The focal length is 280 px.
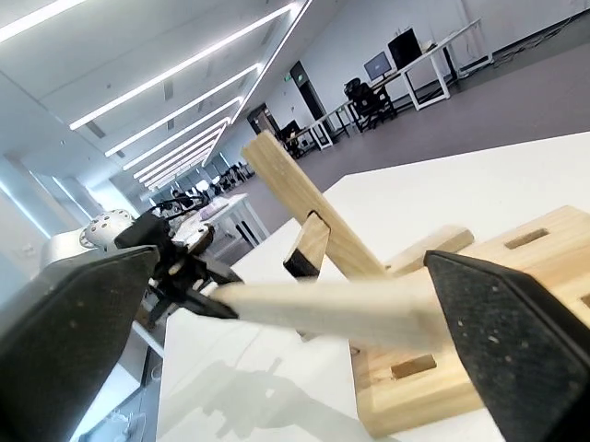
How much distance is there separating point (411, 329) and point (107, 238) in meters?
0.322

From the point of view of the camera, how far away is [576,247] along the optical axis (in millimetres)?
221

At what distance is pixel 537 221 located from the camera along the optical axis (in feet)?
0.888

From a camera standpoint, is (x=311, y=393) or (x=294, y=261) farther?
(x=311, y=393)

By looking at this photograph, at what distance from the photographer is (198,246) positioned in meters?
0.286

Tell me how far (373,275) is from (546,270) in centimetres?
13.6

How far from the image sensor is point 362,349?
0.257 meters

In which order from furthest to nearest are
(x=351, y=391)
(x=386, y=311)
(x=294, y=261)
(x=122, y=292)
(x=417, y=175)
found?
(x=417, y=175), (x=351, y=391), (x=294, y=261), (x=386, y=311), (x=122, y=292)

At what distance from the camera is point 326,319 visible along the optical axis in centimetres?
15.4

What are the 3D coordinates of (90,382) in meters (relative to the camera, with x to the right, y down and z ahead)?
(-0.047, 0.034, 0.064)

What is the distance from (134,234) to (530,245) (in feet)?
1.183

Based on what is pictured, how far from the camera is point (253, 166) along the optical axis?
0.284m

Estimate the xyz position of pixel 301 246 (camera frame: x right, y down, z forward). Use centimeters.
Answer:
(0.6, 0.7, 19.3)

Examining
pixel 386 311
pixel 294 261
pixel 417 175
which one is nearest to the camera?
pixel 386 311

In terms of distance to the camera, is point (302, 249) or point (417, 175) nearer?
point (302, 249)

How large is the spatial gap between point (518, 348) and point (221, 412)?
13.72 inches

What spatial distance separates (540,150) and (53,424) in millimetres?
585

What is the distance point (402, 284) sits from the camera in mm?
125

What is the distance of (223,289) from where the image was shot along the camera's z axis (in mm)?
267

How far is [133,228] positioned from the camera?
10.46 inches

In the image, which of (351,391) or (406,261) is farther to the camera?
(406,261)

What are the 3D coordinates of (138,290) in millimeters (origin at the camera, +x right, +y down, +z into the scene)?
(-46, 16, 84)

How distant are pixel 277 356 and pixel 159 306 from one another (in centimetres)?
15.8
